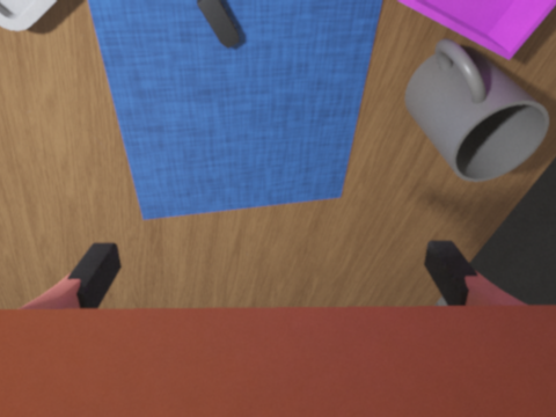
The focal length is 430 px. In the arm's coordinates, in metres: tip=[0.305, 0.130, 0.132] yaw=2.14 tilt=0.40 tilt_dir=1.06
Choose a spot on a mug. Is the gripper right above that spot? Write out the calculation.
Mug: at (462, 110)
Where the gripper would land: (211, 16)
Offset right in the image: about 0.174 m
Offset up in the image: about -0.058 m
Image right, in the arm's axes = (cos(yaw), sin(yaw)) = (cos(2.14), sin(2.14)) = (-0.539, 0.842)
Image up, in the arm's axes = (-sin(yaw), cos(yaw)) = (-0.842, -0.539)
Move = offset right * image right + offset up * image up = 0.174 * (-0.539, 0.842) + (-0.058) * (-0.842, -0.539) = (-0.045, 0.178) m
Goal = tip + move = (0.305, 0.130) + (-0.045, 0.178) = (0.260, 0.308) m
Length of the move = sqrt((-0.045)^2 + 0.178^2) = 0.184 m
Lined up (within 0.02 m)? 0.184 >= 0.02, so no
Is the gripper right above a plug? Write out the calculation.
Plug: at (219, 21)
Where the gripper would land: (211, 16)
Offset right in the image: about 0.005 m
Offset up in the image: about -0.004 m
Image right, in the arm's axes = (cos(yaw), sin(yaw)) = (cos(2.14), sin(2.14)) = (-0.539, 0.842)
Image up, in the arm's axes = (-sin(yaw), cos(yaw)) = (-0.842, -0.539)
Move = offset right * image right + offset up * image up = 0.005 * (-0.539, 0.842) + (-0.004) * (-0.842, -0.539) = (0.001, 0.006) m
Goal = tip + move = (0.305, 0.130) + (0.001, 0.006) = (0.306, 0.136) m
Length of the move = sqrt(0.001^2 + 0.006^2) = 0.006 m
Lined up (within 0.02 m)? 0.006 < 0.02, so yes
